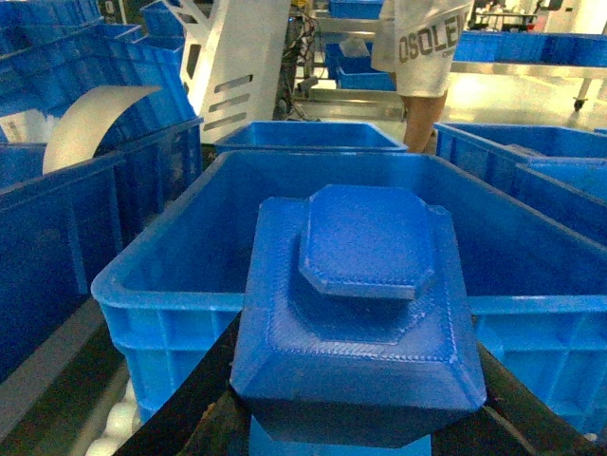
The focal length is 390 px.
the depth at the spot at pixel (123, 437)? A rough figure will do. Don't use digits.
twelve inches
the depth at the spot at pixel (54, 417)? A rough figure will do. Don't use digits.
twelve inches
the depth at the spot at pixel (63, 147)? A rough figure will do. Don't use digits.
twenty inches
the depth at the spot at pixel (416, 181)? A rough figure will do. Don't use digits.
twenty-four inches
